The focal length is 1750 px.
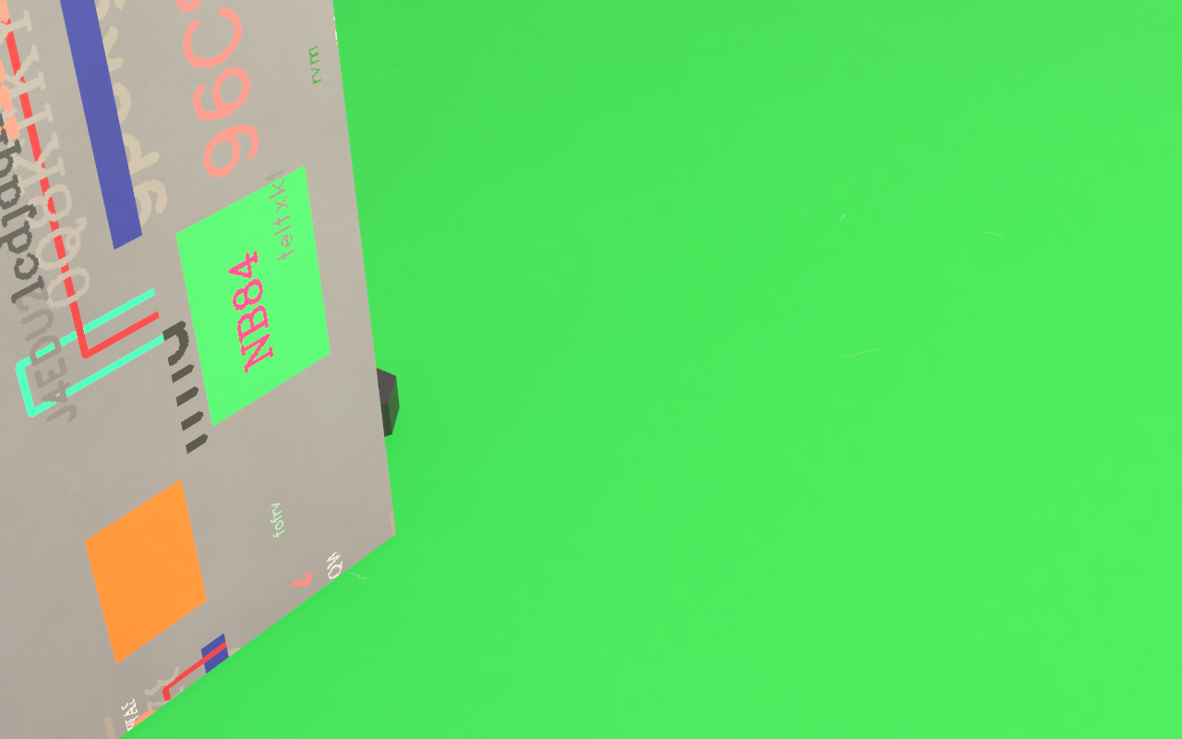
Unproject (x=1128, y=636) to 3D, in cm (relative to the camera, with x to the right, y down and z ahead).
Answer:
(11.5, 5.7, 37.4)

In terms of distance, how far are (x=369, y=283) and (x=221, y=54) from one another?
0.184 meters

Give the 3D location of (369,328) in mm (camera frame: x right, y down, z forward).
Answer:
(-47, -9, 370)

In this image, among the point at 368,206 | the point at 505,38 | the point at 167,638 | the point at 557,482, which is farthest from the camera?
the point at 505,38

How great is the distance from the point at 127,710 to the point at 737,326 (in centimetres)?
19.4

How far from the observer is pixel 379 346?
18.37 inches

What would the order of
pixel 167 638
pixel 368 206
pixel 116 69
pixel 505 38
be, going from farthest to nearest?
pixel 505 38 → pixel 368 206 → pixel 167 638 → pixel 116 69

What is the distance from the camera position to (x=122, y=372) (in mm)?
320

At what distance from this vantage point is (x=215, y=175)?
320 mm

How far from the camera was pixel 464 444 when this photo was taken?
1.417ft

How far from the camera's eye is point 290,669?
371mm

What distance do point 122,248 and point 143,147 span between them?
19mm

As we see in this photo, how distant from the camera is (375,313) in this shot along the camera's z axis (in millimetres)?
479

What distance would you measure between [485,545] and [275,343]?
0.080 m

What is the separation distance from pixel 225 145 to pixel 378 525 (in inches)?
4.37

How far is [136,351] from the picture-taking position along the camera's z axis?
320 millimetres

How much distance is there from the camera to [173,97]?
0.305 metres

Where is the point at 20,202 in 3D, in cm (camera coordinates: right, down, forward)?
(-9.4, -2.7, 28.8)

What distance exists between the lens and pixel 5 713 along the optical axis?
1.077 ft

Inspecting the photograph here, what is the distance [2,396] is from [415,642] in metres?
0.113

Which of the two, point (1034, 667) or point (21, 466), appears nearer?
point (21, 466)

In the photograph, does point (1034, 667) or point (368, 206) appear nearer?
point (1034, 667)

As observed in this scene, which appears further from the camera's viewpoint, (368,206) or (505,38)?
(505,38)
